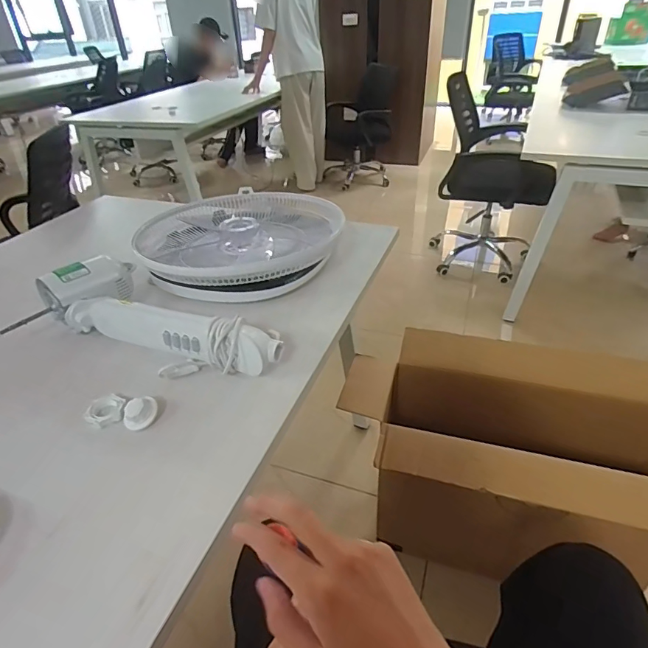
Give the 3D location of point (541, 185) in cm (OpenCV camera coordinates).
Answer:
(106.8, -68.2, 216.3)

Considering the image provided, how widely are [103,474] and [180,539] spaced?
0.148 meters

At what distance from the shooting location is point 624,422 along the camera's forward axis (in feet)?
3.419

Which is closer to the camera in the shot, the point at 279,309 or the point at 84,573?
the point at 84,573

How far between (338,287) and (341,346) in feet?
1.845

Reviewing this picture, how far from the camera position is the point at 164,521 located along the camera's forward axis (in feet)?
1.707

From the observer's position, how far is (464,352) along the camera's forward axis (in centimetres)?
115.9

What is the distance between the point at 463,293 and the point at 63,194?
2.089 m

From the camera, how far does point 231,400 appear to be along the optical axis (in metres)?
0.644

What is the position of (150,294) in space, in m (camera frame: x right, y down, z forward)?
(-0.374, -0.064, 0.942)

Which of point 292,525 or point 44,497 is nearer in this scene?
point 292,525

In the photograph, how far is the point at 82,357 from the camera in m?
0.827

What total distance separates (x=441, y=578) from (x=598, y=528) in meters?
0.417

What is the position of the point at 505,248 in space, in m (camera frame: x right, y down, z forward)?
(1.087, -0.452, 2.646)

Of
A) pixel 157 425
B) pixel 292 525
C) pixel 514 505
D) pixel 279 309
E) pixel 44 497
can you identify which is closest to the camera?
pixel 292 525

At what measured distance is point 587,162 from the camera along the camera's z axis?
1739 millimetres

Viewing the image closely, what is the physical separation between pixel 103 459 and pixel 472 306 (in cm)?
202.3

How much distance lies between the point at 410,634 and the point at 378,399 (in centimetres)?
81.4

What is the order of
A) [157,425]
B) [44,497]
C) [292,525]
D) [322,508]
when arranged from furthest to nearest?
1. [322,508]
2. [157,425]
3. [44,497]
4. [292,525]

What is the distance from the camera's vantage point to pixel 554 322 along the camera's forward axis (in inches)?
90.29

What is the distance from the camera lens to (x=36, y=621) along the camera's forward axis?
1.459 feet

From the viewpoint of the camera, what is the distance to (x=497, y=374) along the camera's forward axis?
3.774 ft

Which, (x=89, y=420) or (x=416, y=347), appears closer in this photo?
(x=89, y=420)
